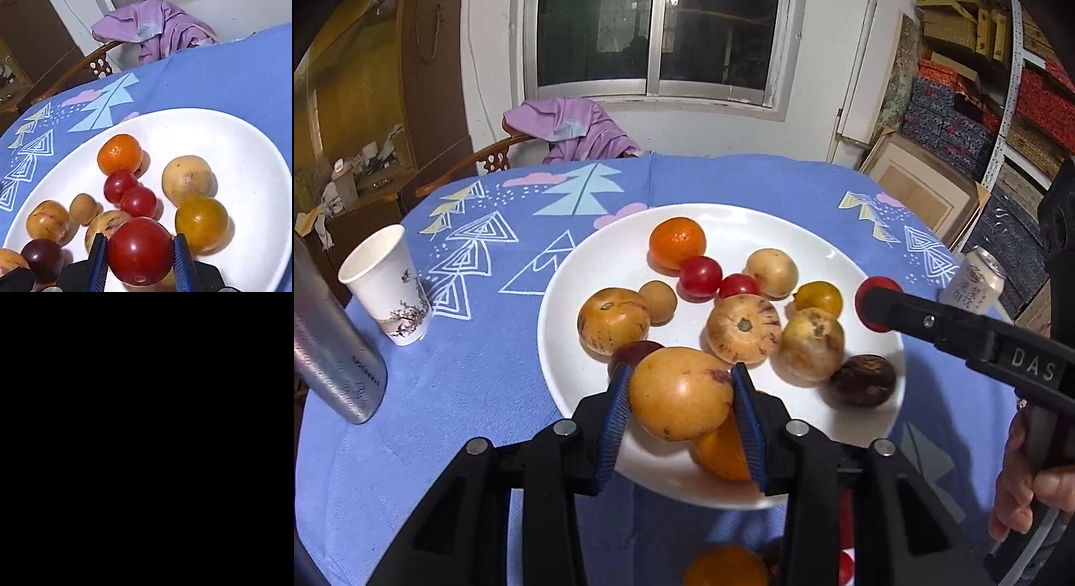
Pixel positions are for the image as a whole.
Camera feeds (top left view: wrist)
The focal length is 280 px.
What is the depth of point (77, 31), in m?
1.29
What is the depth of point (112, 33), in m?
0.98
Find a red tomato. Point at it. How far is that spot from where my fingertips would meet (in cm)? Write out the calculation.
Where the fingertips would meet: at (143, 248), depth ≈ 12.9 cm
Red tomato: at (139, 249), depth ≈ 10.8 cm
Forward = object depth − fingertip depth = 10.8 − 12.9 = -2.1 cm
Right of the fingertips ≈ -0.2 cm
Down from the fingertips ≈ -0.5 cm
Total distance = √(forward² + right² + down²) = √((-2.1)² + (-0.2)² + (-0.5)²) = 2.2 cm
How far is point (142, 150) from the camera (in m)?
0.29
